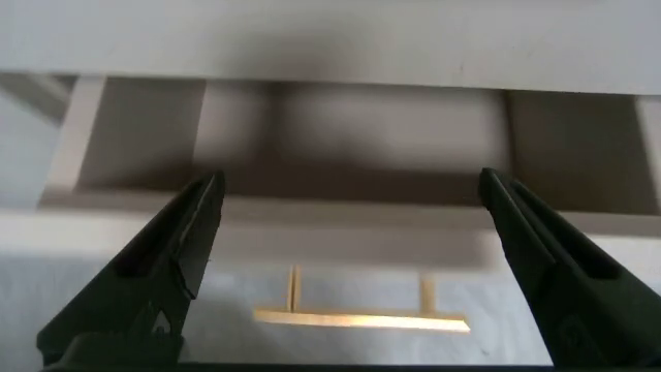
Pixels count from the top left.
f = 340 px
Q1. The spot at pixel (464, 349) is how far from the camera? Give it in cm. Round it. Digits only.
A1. 61

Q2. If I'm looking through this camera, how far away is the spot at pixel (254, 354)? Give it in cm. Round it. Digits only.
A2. 62

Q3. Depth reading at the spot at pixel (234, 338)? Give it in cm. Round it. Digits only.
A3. 62

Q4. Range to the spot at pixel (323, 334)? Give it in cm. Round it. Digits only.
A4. 62

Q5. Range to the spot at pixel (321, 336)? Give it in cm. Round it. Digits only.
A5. 62

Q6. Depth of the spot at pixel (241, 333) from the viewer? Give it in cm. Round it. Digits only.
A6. 62

